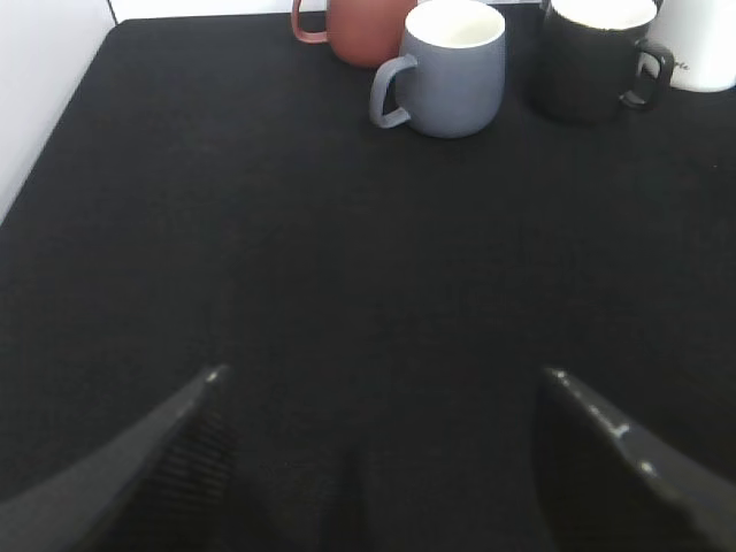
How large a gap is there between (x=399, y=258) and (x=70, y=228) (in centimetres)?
23.2

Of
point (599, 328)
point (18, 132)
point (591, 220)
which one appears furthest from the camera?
point (18, 132)

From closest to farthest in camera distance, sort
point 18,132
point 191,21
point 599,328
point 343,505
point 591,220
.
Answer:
point 343,505 → point 599,328 → point 591,220 → point 18,132 → point 191,21

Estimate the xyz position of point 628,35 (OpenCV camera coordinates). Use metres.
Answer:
(0.194, -0.165, 0.425)

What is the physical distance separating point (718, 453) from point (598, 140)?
0.846 ft

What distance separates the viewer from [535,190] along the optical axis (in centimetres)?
41.9

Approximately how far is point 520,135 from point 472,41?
0.274ft

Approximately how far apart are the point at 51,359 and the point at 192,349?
80 mm

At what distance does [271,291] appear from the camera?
35.9cm

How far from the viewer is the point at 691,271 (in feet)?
1.192

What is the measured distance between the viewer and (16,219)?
1.338ft

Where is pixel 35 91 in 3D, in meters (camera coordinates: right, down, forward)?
(-0.288, -0.143, 0.494)

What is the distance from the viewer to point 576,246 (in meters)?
0.379

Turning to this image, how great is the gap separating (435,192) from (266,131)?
157 millimetres

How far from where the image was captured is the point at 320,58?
21.86 inches

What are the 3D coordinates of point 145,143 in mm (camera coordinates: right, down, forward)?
(-183, -93, 467)

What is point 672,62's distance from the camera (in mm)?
430

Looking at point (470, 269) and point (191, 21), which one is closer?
point (470, 269)

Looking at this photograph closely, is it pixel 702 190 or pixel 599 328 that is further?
pixel 702 190

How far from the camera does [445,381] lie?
1.029 feet

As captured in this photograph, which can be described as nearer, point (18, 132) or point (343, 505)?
point (343, 505)

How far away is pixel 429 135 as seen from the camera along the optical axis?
18.29 inches

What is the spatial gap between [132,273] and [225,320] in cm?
7.8
